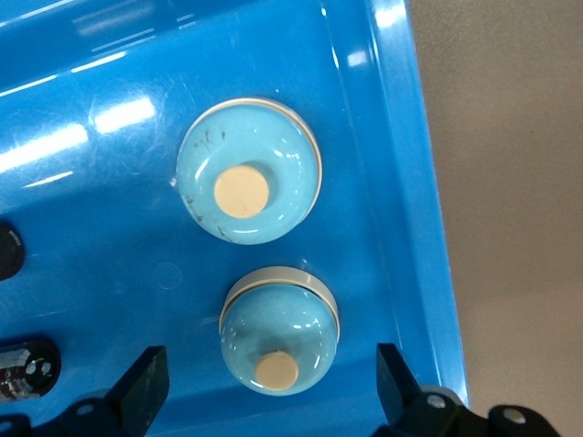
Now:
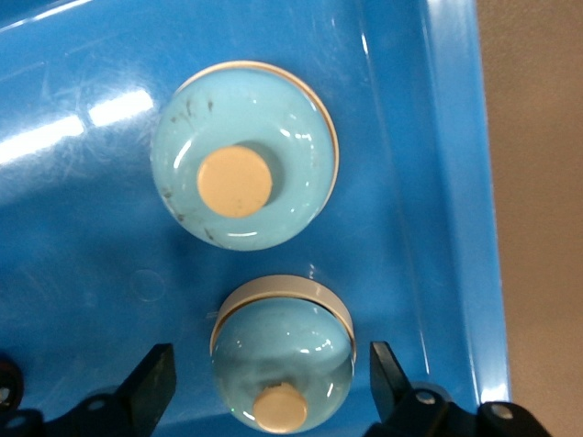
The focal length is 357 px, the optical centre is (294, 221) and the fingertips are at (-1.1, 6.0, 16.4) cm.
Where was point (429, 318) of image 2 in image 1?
[398, 299]
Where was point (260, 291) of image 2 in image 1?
[261, 279]
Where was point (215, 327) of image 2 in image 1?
[223, 309]
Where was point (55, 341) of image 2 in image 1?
[88, 324]
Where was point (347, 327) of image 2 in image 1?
[331, 308]
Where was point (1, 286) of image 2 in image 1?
[45, 276]
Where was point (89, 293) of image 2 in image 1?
[118, 282]
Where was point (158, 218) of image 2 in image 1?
[177, 218]
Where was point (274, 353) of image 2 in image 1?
[271, 328]
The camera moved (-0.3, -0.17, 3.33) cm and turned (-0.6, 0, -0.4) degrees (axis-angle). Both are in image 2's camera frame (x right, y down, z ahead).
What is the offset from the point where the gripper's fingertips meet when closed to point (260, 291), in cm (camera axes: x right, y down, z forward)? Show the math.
In image 1: (261, 279)
Lens distortion: small
Corrected for the turn = (261, 279) rotated by (0.6, 0, 0.4) degrees = (261, 275)
Shift in y = 275 - 291 = -16 px
Pixels from centre = 275 - 221 = 54 px
Depth = (focal length × move down - pixels from centre × move ahead) / shift = (357 × (-0.17) - 54 × 3.33) / (-16) = (-60.69 - 179.82) / (-16) = -240.51 / (-16) = 15.0 cm
Right of the camera = (x - centre x) × depth / focal length = (260 - 294) × 15.0 / 357 = -1.4 cm
Down from the camera = (y - centre y) × depth / focal length = (291 - 221) × 15.0 / 357 = 2.9 cm
Offset = (right, down, depth) - fingertips = (-1.4, 2.9, 15.0) - (-1.1, 6.0, 16.4) = (-0.3, -3.1, -1.4) cm
Would the fingertips close on that exact spot? no
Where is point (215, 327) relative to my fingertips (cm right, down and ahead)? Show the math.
In image 1: (223, 309)
Lens distortion: small
Corrected for the turn = (223, 309) rotated by (0.6, 0, 0.4) degrees = (223, 305)
Shift in y = 305 - 327 = -22 px
Pixels from centre = 305 - 221 = 84 px
Depth = (focal length × move down - pixels from centre × move ahead) / shift = (357 × (-0.17) - 84 × 3.33) / (-22) = (-60.69 - 279.72) / (-22) = -340.41 / (-22) = 15.5 cm
Right of the camera = (x - centre x) × depth / focal length = (215 - 294) × 15.5 / 357 = -3.4 cm
Down from the camera = (y - centre y) × depth / focal length = (327 - 221) × 15.5 / 357 = 4.6 cm
Offset = (right, down, depth) - fingertips = (-3.4, 4.6, 15.5) - (-1.1, 6.0, 16.4) = (-2.3, -1.4, -0.9) cm
Would the fingertips close on that exact spot? maybe
